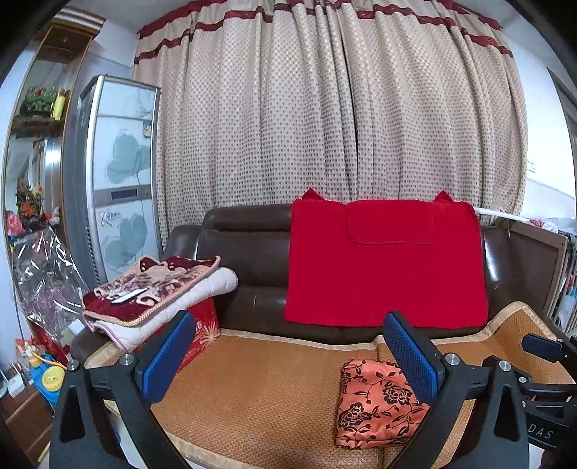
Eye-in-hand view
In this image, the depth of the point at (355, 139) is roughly 93.7cm.
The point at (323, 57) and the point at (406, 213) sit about 89.2cm from each other.
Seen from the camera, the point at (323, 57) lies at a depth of 82.4cm.
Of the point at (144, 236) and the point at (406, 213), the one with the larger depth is the point at (144, 236).
